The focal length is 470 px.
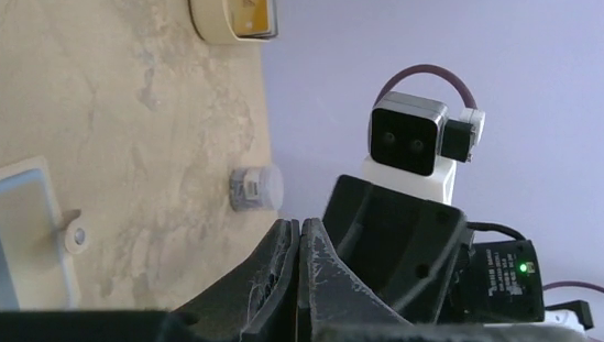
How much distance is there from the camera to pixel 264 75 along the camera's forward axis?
0.79m

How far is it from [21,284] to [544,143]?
70.3 centimetres

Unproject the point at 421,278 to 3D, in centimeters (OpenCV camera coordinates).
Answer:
(6.0, 5.3, 23.4)

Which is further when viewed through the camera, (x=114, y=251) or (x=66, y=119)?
(x=114, y=251)

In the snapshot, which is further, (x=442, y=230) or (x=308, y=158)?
(x=308, y=158)

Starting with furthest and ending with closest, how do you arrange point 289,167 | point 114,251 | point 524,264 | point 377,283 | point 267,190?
point 289,167
point 267,190
point 114,251
point 524,264
point 377,283

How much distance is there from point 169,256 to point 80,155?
0.15 meters

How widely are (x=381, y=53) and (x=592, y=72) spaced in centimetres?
32.1

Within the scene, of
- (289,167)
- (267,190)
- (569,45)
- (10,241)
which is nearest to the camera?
(10,241)

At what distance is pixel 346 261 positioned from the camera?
0.827ft

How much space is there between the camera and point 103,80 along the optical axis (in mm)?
374

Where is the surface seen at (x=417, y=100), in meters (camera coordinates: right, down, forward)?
(0.070, -0.043, 0.282)

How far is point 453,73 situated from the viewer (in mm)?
725

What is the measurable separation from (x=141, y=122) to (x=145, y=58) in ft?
0.20

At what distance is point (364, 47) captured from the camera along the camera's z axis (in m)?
0.75

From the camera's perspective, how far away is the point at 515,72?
70.6cm

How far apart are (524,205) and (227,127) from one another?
19.12 inches

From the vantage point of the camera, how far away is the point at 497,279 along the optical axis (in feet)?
1.00

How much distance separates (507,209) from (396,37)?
1.080ft

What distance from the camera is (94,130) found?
36.1 centimetres

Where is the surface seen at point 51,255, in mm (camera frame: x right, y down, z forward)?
(-162, 55, 316)

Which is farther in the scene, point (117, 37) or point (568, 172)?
point (568, 172)

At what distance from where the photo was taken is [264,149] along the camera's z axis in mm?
756
